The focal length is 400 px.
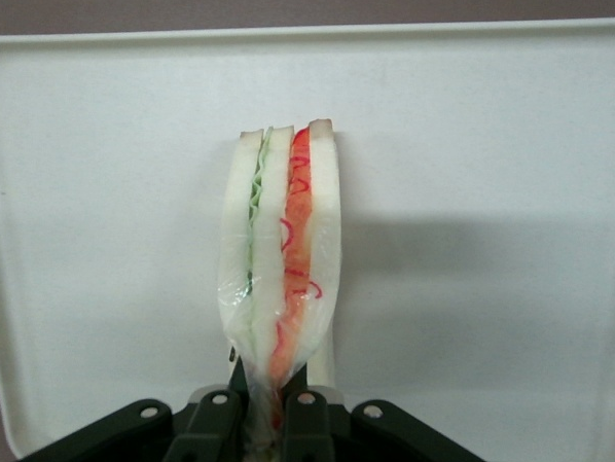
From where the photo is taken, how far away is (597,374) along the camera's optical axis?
9.00 inches

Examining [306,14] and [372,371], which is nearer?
[306,14]

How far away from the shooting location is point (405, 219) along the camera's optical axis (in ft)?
0.715

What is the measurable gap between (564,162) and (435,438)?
17.4 centimetres

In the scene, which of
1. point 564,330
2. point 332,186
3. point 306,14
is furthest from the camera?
point 564,330

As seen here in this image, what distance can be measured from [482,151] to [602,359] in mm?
140

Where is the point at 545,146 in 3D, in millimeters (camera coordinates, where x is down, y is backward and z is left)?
(-44, -207, -123)

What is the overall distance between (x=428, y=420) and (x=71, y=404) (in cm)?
22.7

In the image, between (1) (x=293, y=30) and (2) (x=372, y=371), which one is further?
(2) (x=372, y=371)

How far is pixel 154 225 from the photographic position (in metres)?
0.227

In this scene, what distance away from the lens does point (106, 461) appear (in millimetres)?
92

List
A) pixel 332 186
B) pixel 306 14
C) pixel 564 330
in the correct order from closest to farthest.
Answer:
pixel 332 186
pixel 306 14
pixel 564 330

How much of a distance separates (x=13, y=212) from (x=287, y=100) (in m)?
0.172

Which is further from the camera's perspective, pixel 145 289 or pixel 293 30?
pixel 145 289

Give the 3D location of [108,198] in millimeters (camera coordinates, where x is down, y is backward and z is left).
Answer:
(-19, -226, 113)

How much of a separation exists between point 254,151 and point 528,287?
0.549ft

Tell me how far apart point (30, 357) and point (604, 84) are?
36.1 centimetres

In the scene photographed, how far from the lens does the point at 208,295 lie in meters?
0.233

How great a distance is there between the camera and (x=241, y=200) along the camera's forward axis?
15.5cm

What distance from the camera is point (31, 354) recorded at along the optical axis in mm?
248

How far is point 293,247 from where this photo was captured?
0.144 metres

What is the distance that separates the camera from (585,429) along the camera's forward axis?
235 mm

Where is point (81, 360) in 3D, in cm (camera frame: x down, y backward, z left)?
(8.2, -24.7, 14.2)
